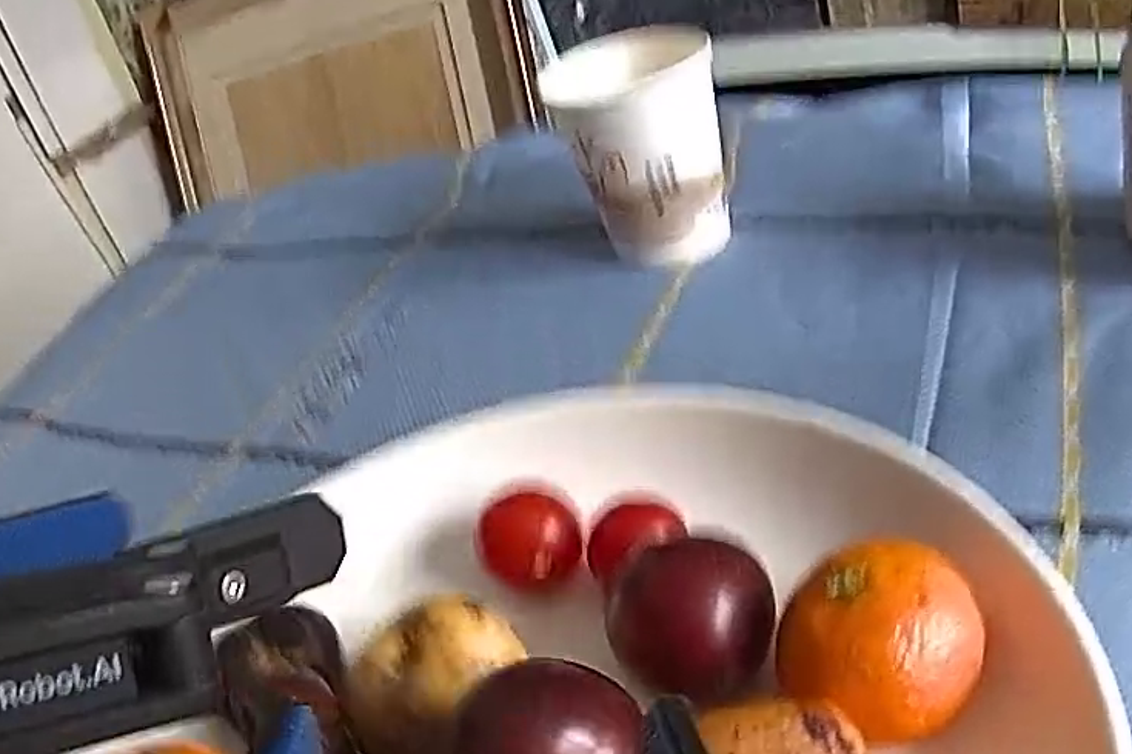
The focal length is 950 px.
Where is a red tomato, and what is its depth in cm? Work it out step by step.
Location: (524, 534)
Edge pixels: (529, 488), (529, 590)
Size in pixels = 590 - 488 = 102 px
Physical size ~ 2.8 cm
Depth = focal length * physical size / size in pixels = 950 * 2.8 / 102 = 26.1 cm
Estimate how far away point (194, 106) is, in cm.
138.2
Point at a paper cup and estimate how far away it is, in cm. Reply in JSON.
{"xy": [635, 97], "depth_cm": 33.8}
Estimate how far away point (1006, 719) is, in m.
0.175
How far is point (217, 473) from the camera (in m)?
0.389
